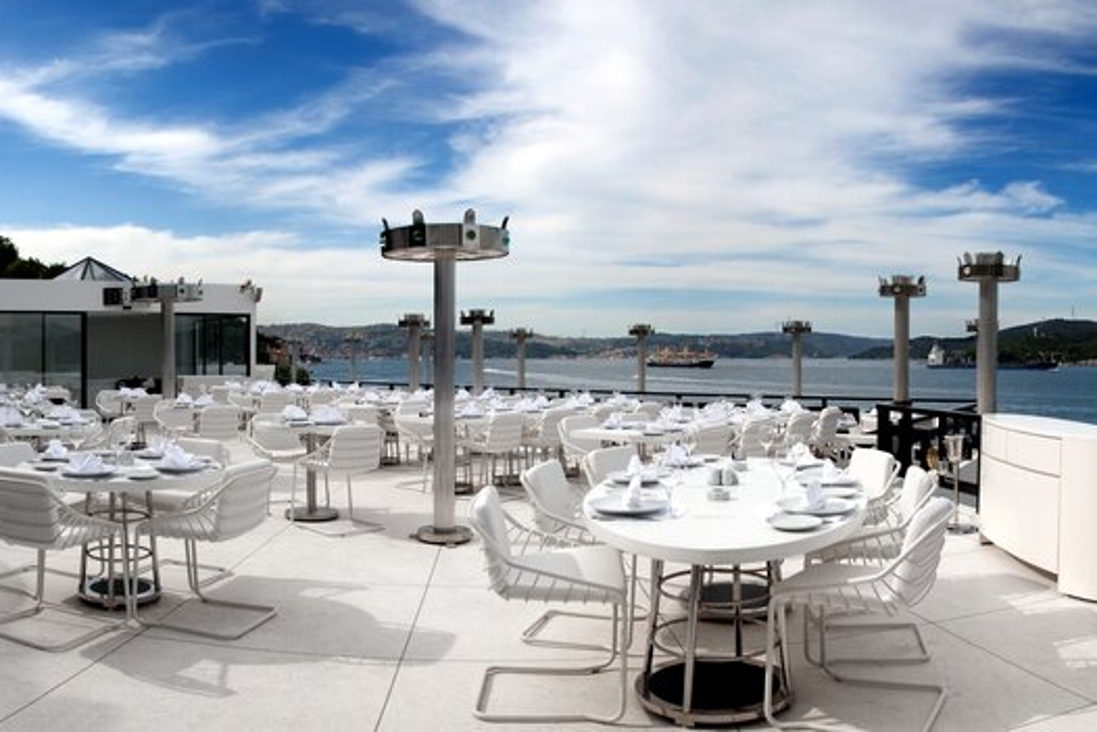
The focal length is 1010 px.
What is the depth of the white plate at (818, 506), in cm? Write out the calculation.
Edges: (778, 506), (856, 506)
Physical size ~ 30.9 cm
Size in the image = 856 - 778 = 78 px
Depth = focal length * physical size / size in the image = 1010 * 30.9 / 78 = 400.1 cm
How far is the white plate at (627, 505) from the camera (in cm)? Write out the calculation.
Edges: (587, 506), (668, 508)
Physical size ~ 32.0 cm
Size in the image = sqrt((668 - 587)**2 + (508 - 506)**2) = 81 px
Depth = focal length * physical size / size in the image = 1010 * 32.0 / 81 = 399.0 cm
